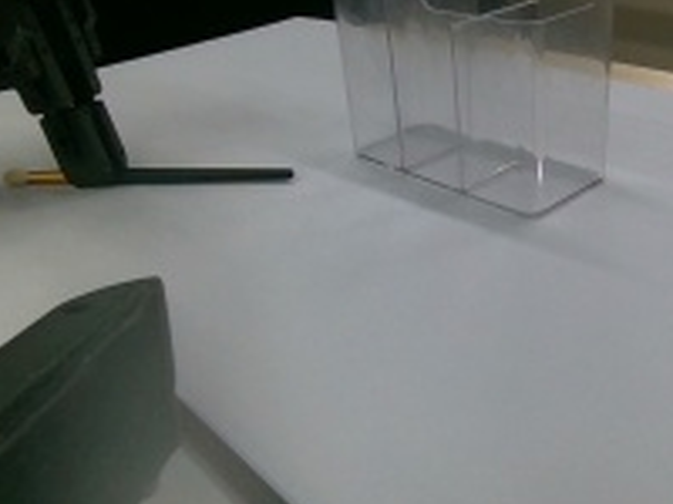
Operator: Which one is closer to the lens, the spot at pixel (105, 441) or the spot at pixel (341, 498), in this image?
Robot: spot at pixel (105, 441)
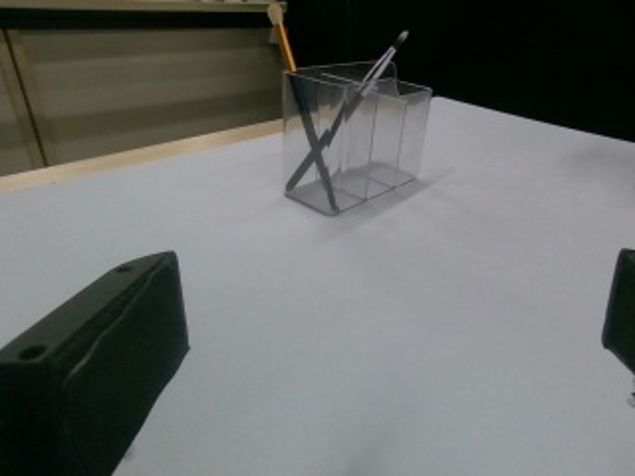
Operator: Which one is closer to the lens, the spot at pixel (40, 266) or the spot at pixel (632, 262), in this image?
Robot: spot at pixel (632, 262)
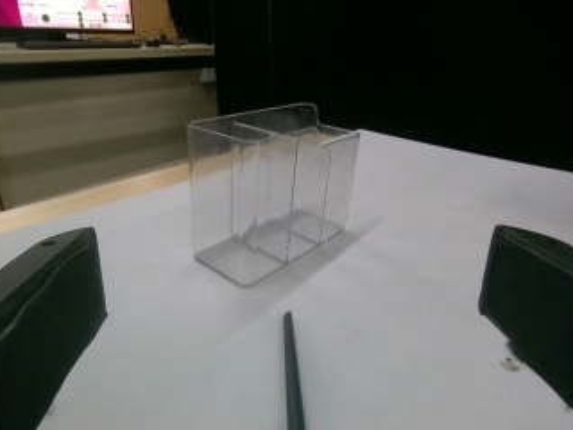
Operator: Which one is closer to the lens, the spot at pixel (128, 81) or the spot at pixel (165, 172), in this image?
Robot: spot at pixel (165, 172)
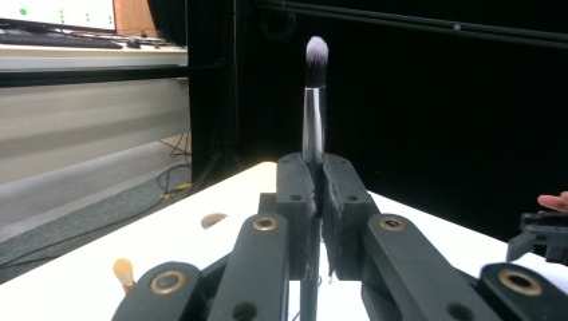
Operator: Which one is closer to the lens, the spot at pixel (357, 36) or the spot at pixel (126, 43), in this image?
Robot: spot at pixel (357, 36)
